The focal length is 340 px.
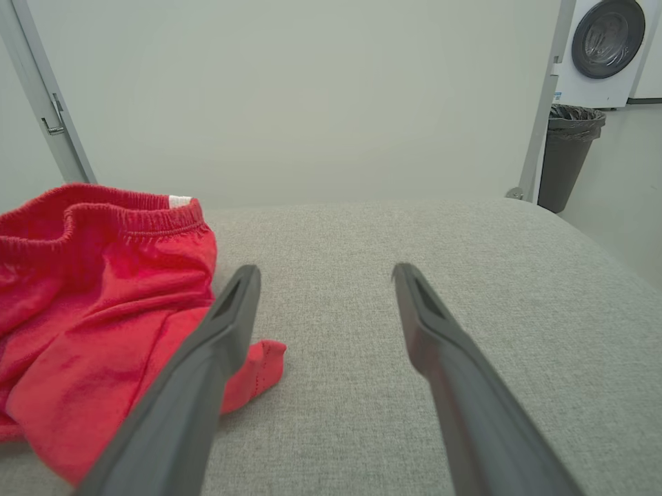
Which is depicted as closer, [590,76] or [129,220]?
[129,220]

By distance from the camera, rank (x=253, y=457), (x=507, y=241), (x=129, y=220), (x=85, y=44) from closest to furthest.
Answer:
(x=253, y=457)
(x=129, y=220)
(x=507, y=241)
(x=85, y=44)

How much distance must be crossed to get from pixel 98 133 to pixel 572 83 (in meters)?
2.871

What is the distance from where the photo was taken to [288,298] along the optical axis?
0.841 feet

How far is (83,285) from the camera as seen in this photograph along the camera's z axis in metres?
0.198

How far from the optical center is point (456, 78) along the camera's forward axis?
2.089ft

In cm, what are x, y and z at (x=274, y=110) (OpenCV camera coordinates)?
(-11.1, -26.7, 65.2)

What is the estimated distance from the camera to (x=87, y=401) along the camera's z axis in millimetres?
145

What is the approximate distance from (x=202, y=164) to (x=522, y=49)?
649mm

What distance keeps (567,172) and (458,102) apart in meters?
0.656

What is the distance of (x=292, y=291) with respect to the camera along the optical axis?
262mm

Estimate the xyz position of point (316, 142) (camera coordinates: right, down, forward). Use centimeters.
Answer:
(-3.1, -21.5, 68.8)

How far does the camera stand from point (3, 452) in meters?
0.162

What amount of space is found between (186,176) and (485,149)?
62.9cm

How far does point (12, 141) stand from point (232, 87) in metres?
0.472

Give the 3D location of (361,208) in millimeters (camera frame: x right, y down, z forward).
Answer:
(37, -48, 416)

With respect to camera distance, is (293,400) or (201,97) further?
(201,97)

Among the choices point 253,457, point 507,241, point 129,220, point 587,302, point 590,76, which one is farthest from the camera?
point 590,76

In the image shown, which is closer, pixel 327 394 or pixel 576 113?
pixel 327 394

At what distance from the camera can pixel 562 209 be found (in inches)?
45.39

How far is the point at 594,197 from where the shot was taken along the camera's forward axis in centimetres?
132.8

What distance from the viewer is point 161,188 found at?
72.1cm

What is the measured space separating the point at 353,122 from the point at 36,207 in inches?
22.41
